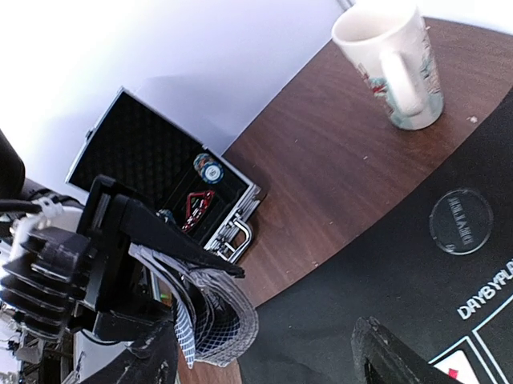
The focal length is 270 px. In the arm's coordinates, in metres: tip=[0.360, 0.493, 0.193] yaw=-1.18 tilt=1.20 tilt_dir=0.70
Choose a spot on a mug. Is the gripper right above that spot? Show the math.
Mug: at (381, 36)
Where the gripper would land: (386, 345)
Error right in the image ≈ 0.106 m
Error up in the image ≈ 0.199 m
Image right, in the arm's axes = (cos(yaw), sin(yaw)) = (cos(-1.18), sin(-1.18)) = (0.381, -0.925)
Image up, in the arm's axes = (-sin(yaw), cos(yaw)) = (0.925, 0.381)
Move = error right * image right + error up * image up = 0.106 * (0.381, -0.925) + 0.199 * (0.925, 0.381) = (0.224, -0.022) m
New position = tip + move = (0.360, 0.493) + (0.224, -0.022) = (0.584, 0.471) m
Length of the move = sqrt(0.224^2 + (-0.022)^2) = 0.225 m
Lined up (within 0.02 m)? 0.225 >= 0.02, so no
